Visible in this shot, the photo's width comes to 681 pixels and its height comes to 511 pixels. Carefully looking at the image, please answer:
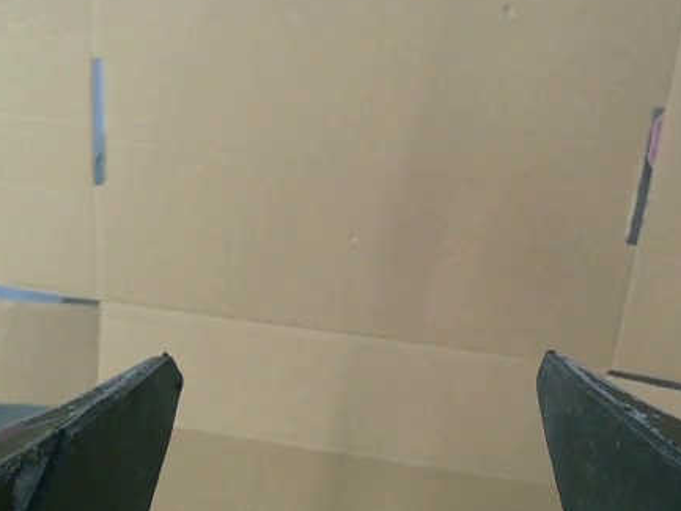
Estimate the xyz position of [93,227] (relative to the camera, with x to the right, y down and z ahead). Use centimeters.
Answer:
(-12.9, -1.5, 33.0)

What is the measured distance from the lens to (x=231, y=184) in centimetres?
31.4

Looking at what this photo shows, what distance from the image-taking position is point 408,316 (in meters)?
0.312

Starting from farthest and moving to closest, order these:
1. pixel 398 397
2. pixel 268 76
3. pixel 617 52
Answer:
pixel 398 397, pixel 268 76, pixel 617 52

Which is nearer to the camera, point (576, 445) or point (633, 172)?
point (576, 445)

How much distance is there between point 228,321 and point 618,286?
197mm

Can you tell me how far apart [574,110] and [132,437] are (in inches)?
9.38

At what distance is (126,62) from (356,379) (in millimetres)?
195

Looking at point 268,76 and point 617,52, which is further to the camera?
point 268,76

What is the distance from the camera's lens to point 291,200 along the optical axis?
31.2 centimetres

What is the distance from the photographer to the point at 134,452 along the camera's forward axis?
122 millimetres

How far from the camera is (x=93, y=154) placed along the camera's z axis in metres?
0.320

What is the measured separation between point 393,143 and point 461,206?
1.76 inches

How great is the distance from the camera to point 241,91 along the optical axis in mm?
304

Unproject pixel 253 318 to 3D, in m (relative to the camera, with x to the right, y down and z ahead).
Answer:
(-0.045, 0.033, 0.325)

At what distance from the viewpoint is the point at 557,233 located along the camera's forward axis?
0.291 meters

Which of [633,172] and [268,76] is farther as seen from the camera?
[268,76]

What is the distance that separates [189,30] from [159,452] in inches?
8.74

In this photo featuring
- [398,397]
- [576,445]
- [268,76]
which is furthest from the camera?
[398,397]

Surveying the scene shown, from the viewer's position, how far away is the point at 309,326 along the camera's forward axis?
321 mm

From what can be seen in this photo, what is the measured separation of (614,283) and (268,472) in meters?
0.211

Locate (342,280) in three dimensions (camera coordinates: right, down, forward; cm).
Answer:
(0.1, 1.3, 31.4)

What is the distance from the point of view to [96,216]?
0.328 meters
